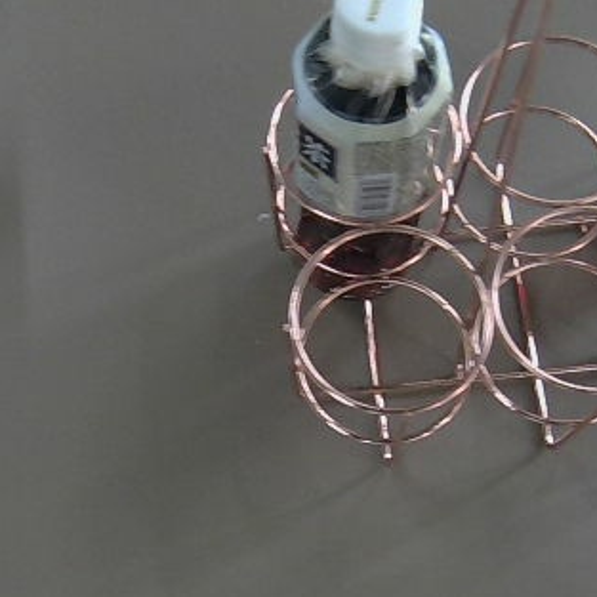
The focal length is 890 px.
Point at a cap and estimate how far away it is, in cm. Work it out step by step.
Location: (380, 0)
Edge pixels: (332, 19), (420, 26)
Apparent span = √((420 - 332)² + (26 - 19)²) = 88 px
Physical span ≈ 3.0 cm
Distance = focal length · physical span / apparent span = 890 · 3.0 / 88 = 30.3 cm
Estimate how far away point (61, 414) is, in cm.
49.5
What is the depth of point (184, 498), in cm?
48.1
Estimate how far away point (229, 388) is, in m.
0.495
